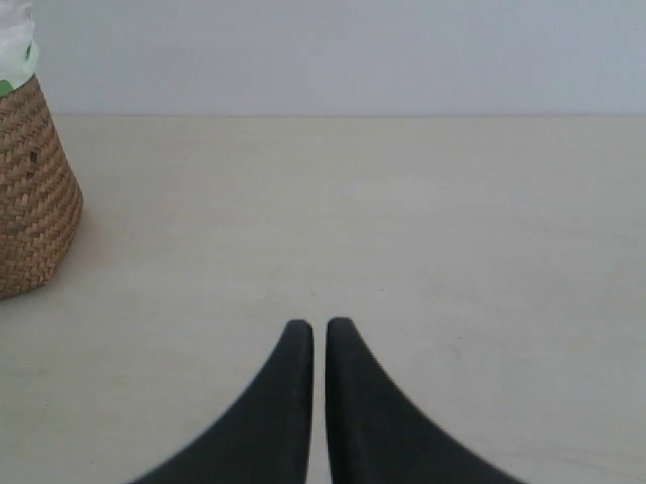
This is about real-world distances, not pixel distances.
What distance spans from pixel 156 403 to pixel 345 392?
28.2 cm

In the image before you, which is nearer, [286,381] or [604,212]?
[286,381]

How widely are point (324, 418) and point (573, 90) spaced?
0.610 m

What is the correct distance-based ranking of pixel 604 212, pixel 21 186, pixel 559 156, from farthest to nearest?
pixel 559 156 > pixel 604 212 > pixel 21 186

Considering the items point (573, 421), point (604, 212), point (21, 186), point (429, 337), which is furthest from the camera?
point (604, 212)

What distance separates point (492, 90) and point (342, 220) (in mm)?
288

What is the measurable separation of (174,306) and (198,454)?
13.91 inches

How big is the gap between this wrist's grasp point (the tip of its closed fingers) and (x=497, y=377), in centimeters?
24.1

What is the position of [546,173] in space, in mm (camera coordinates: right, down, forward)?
(233, -50, 518)

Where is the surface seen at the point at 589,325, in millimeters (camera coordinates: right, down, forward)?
(187, 72, 350)

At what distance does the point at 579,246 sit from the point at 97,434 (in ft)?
1.271

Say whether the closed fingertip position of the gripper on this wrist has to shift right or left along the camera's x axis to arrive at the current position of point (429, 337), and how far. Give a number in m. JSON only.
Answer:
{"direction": "right", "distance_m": 0.077}

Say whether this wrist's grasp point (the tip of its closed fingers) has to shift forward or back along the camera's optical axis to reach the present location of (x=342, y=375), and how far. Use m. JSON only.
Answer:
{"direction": "back", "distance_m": 0.031}

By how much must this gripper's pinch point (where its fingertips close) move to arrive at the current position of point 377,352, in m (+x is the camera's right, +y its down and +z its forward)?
(0.039, 0.058, 0.225)

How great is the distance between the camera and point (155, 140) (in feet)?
2.202

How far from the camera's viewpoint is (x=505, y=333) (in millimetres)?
350

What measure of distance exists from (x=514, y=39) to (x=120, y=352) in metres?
0.526

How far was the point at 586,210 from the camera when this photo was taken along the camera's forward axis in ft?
1.508

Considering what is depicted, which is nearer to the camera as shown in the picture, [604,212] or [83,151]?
[604,212]

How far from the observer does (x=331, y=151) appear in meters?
0.603

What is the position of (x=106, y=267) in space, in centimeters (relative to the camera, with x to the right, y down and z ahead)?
(-19.3, 4.1, 45.0)

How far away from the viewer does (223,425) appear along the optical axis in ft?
0.243

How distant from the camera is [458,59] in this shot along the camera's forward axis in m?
0.607

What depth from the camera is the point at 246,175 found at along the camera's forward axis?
0.568 metres

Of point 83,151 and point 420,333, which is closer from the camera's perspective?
point 420,333

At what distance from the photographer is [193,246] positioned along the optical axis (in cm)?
46.6

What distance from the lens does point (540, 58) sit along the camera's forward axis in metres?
0.588
